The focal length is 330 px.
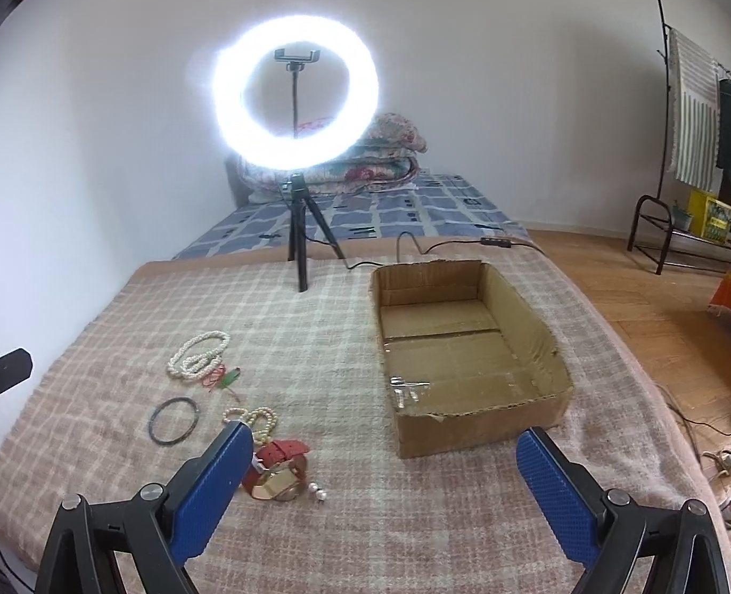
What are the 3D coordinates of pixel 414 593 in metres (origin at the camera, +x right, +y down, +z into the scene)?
(0.031, 0.204, 0.157)

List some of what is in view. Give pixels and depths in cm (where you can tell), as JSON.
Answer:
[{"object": "red-strapped watch", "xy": [278, 468], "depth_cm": 23.6}, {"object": "necklace", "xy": [198, 353]}, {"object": "clothes rack", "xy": [709, 135]}, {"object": "open cardboard box", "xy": [465, 353], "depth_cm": 36.9}]

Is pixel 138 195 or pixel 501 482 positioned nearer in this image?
pixel 501 482

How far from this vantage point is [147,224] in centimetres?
74.3

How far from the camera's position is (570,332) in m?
0.385

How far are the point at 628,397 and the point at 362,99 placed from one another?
54.0cm

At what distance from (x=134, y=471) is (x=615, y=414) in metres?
0.524

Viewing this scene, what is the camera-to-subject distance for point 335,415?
31.3 centimetres

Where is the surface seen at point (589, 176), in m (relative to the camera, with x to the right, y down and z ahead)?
(1.313, -0.764, 1.530)

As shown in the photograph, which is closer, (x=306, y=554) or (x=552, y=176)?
(x=306, y=554)

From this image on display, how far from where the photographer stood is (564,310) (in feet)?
1.400

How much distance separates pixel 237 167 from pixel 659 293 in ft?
6.398

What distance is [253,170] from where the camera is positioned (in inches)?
47.11

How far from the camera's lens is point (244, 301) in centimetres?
53.3

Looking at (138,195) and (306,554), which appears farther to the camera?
(138,195)

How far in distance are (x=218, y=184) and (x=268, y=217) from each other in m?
0.291

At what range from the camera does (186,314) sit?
1.698 feet

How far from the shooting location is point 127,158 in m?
0.623
